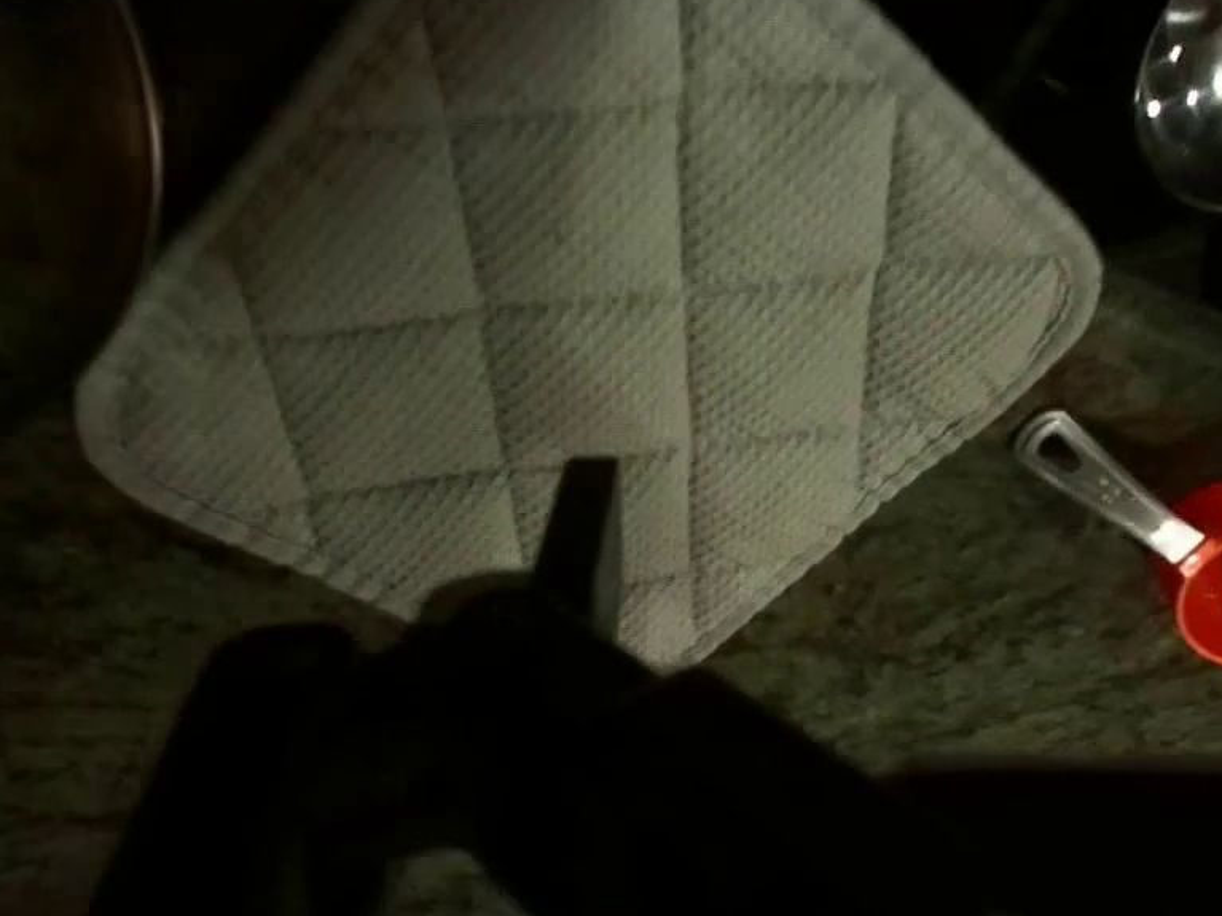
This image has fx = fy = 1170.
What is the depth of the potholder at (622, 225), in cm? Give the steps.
Real size ≈ 20.9 cm
Edge pixels: (235, 544), (878, 16)
Size in pixels = √((878 - 235)² + (544 - 16)²) = 832 px
Depth = focal length × real size / size in pixels = 1170 × 20.9 / 832 = 29.4 cm
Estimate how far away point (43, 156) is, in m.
0.243
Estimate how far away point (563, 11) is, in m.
0.244
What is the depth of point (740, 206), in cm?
28.4
